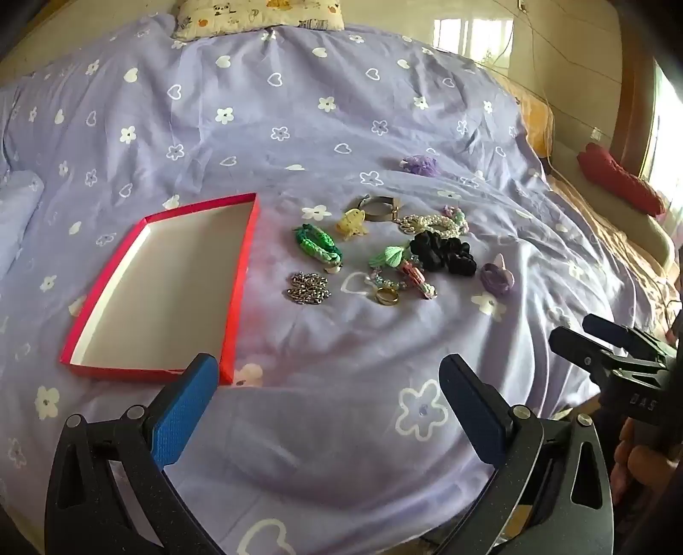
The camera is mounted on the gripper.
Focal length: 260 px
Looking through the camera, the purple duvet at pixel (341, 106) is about 21 inches away.
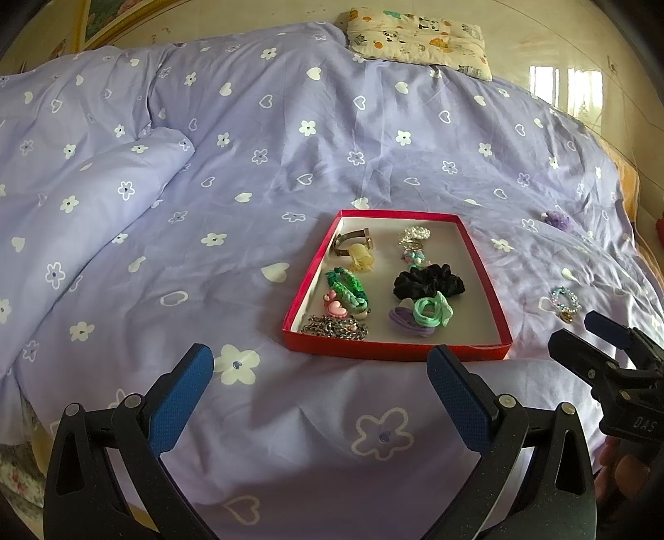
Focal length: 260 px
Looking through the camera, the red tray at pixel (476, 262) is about 11 inches away.
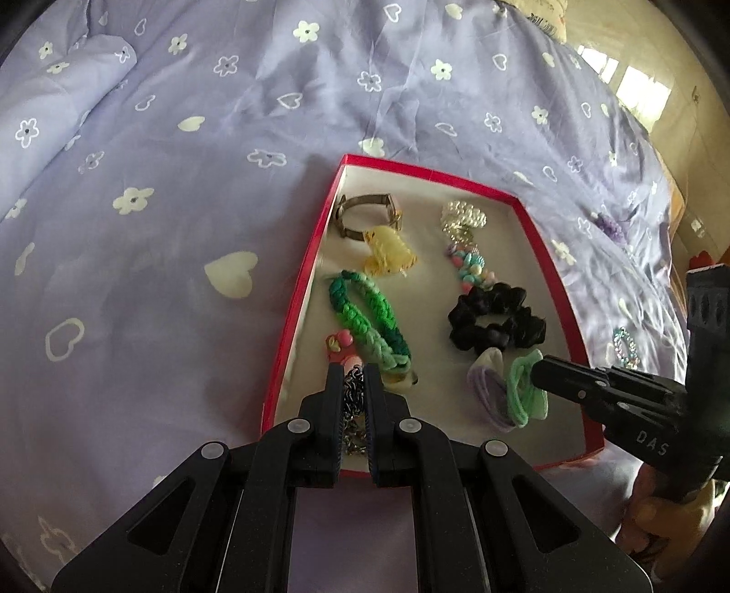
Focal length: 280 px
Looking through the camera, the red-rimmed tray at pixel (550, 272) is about 8 inches away.
